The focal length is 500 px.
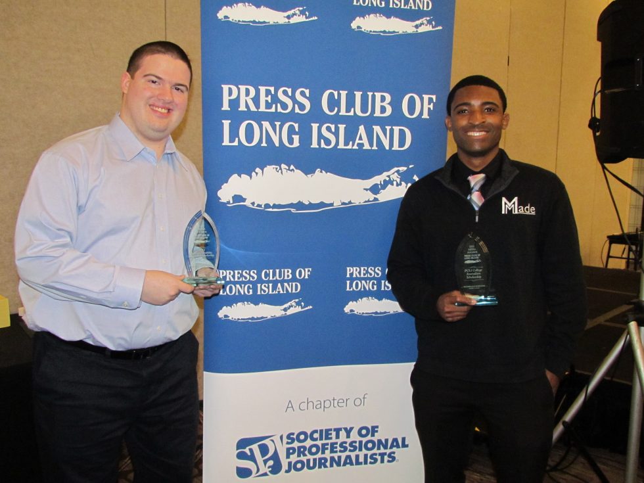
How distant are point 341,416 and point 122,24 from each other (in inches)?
97.4

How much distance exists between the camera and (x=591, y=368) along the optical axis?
2.89 metres

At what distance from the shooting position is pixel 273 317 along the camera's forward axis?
1876 millimetres

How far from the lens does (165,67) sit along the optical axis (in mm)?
1445

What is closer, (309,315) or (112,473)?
(112,473)

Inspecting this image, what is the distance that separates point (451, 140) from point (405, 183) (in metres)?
1.29

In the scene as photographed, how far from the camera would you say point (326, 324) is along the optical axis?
6.36ft

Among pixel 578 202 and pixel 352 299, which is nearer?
pixel 352 299

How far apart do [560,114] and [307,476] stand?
542cm

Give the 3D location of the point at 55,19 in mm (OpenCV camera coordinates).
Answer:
(-1430, -1192, 2664)

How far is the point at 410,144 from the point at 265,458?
1.34m

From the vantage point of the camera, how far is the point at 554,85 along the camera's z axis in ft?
18.6

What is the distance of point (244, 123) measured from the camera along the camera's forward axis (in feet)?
5.80

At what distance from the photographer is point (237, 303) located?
1.84 metres

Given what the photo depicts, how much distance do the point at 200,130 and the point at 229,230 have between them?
1.70 metres

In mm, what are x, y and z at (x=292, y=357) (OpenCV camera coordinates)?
(-113, 448, 1913)

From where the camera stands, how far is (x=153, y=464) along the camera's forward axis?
5.28 ft

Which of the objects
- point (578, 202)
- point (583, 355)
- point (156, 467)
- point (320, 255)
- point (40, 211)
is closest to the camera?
point (40, 211)

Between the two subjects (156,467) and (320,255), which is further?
(320,255)

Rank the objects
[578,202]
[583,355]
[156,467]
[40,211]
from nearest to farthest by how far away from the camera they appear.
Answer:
[40,211] → [156,467] → [583,355] → [578,202]

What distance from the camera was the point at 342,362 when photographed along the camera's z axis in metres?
1.97

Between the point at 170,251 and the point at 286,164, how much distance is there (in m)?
0.55

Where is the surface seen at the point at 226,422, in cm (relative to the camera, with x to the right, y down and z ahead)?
(-36, 68, 185)
